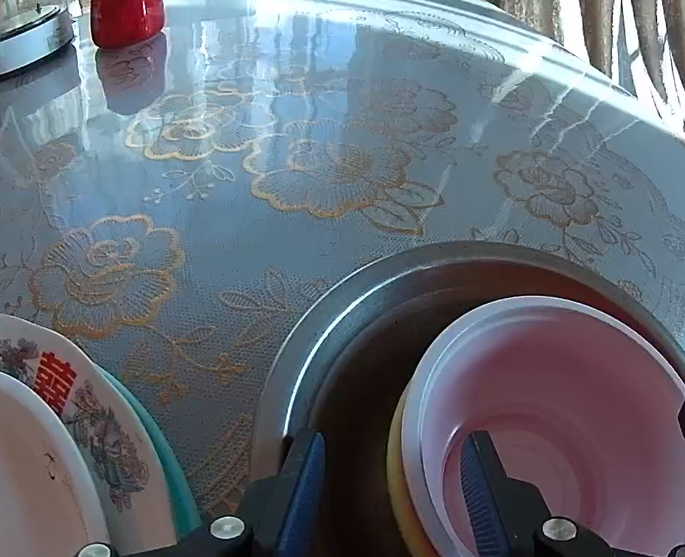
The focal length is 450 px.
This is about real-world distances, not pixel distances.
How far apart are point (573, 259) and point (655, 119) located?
0.391 metres

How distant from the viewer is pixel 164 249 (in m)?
0.232

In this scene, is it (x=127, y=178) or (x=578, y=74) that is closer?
(x=127, y=178)

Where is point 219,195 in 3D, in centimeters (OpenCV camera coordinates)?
(-7.5, -5.1, 26.5)

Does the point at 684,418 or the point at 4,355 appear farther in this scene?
the point at 4,355

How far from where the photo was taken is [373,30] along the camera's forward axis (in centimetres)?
49.3

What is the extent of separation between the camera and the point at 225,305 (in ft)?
0.696

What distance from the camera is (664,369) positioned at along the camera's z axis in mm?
128

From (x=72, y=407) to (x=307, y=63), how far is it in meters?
0.377

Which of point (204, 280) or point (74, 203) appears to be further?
point (74, 203)

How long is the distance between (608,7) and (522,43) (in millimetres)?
473

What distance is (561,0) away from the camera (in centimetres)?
75.2

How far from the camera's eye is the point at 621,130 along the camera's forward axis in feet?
1.334

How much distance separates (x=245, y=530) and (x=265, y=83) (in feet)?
1.218

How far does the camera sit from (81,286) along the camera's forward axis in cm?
21.2

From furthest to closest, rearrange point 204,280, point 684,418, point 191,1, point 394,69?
point 191,1, point 394,69, point 204,280, point 684,418

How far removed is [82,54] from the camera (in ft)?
1.400

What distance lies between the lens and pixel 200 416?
0.174 metres

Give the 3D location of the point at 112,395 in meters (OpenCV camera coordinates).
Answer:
(-0.077, 0.037, 0.133)

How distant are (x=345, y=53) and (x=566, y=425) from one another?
0.412m

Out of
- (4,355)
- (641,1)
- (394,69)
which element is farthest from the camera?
(641,1)

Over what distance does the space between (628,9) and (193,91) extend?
43.90 inches

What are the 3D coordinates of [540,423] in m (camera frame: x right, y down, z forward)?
(0.074, 0.054, 0.152)
